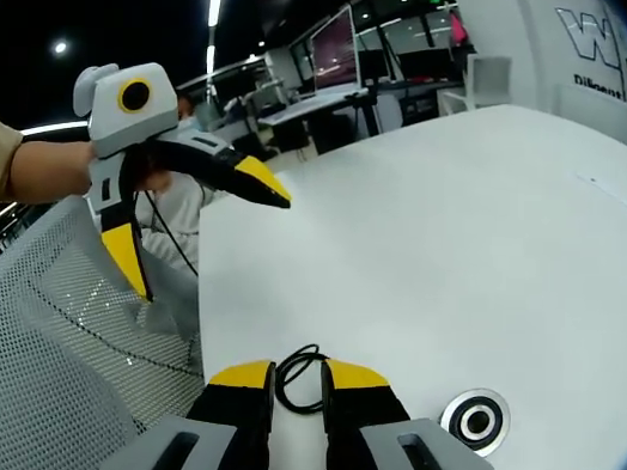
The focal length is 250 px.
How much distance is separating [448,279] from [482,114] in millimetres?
726

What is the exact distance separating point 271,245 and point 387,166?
0.24 meters

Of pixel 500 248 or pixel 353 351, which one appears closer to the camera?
pixel 353 351

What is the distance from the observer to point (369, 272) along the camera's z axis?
0.22 meters

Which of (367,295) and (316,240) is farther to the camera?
(316,240)

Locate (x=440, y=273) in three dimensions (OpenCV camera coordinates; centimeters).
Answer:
(11.0, 3.3, 19.7)

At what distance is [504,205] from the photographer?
0.787 ft

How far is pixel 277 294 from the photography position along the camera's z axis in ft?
0.76

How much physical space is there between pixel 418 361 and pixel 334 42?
0.76 m

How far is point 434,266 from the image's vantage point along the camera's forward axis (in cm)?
20.6

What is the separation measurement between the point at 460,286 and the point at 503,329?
5.4cm

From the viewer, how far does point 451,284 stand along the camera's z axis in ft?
0.60

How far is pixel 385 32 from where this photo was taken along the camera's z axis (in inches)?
110.03

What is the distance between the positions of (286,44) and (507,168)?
16.892 ft

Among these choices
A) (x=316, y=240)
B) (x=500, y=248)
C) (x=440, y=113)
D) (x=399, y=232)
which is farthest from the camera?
(x=440, y=113)

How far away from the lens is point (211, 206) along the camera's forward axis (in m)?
0.48

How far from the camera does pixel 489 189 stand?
27.4cm

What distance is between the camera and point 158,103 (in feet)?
0.49

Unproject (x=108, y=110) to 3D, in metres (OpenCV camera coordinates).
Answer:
(-0.144, -0.090, 0.119)

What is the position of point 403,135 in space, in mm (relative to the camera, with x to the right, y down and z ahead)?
(218, -235, 543)

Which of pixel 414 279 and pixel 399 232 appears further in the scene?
pixel 399 232

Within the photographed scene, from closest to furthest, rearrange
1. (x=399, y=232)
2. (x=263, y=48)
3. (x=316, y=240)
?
(x=399, y=232) < (x=316, y=240) < (x=263, y=48)

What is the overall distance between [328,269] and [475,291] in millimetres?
137
